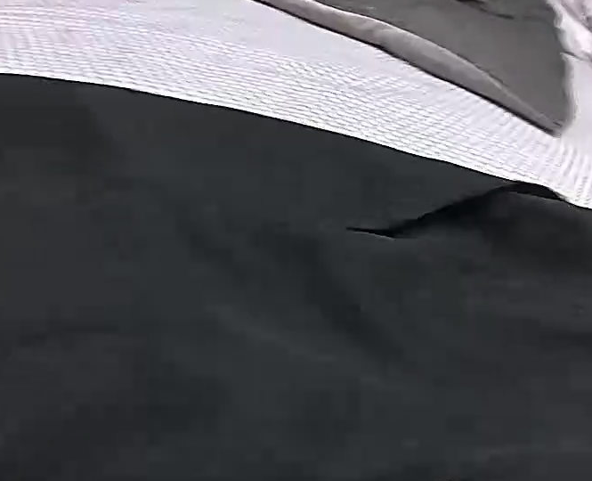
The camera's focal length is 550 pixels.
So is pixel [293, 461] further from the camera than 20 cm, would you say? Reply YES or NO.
NO
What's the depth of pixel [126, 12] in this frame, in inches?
18.7 in from the camera.
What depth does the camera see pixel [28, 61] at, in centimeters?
That's 35.2 cm.
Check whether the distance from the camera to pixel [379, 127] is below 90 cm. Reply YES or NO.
YES
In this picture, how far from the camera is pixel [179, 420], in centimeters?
Estimated at 12.0 cm.
